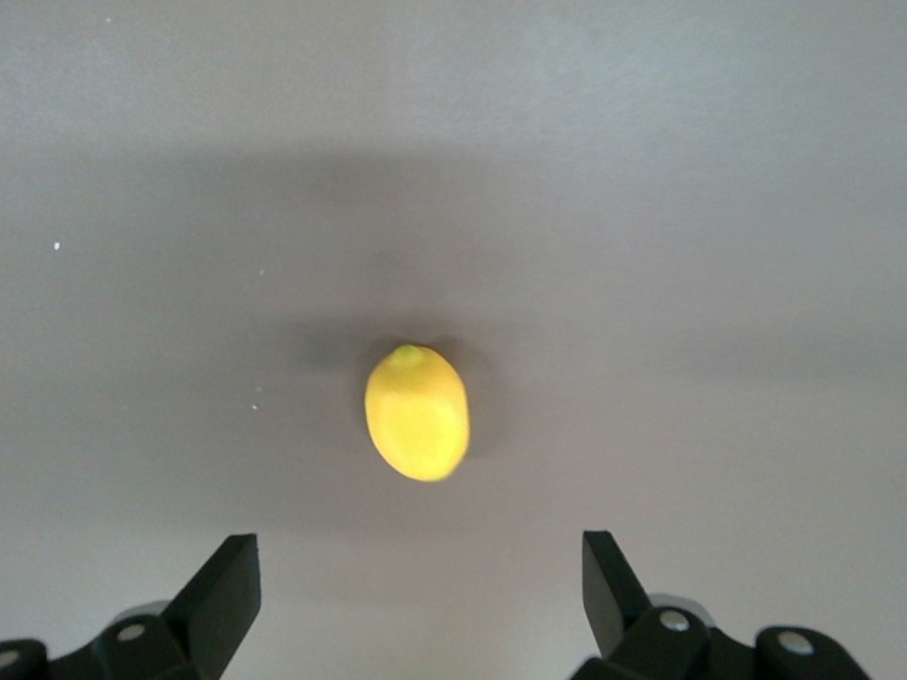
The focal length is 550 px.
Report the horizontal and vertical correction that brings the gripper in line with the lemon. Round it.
Left 0.01 meters / up 0.00 meters.
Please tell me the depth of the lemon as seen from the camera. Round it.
Approximately 0.32 meters.
